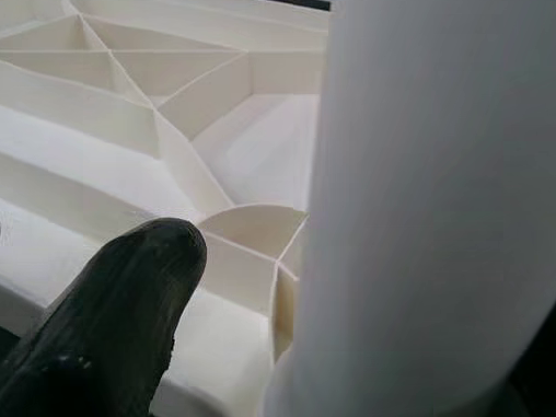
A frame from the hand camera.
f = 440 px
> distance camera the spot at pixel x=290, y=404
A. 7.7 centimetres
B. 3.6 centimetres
A. 7.7 centimetres
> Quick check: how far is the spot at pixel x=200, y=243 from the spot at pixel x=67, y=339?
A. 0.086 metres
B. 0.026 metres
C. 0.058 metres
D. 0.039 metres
D. 0.039 metres
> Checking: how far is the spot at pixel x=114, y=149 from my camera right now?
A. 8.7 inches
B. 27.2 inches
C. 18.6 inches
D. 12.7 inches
A. 8.7 inches
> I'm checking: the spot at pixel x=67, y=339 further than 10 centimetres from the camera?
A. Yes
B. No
B. No
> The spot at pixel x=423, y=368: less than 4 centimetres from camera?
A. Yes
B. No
B. No
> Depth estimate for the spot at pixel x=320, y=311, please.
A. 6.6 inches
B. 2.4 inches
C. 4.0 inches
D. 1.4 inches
B. 2.4 inches
